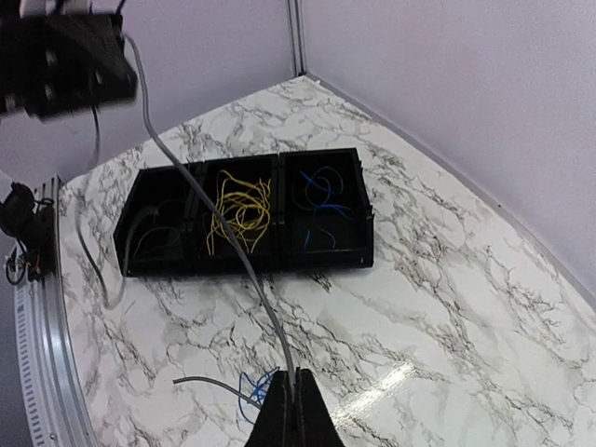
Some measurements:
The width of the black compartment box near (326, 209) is 11.9 cm.
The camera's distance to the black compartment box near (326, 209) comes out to 50.7 cm.
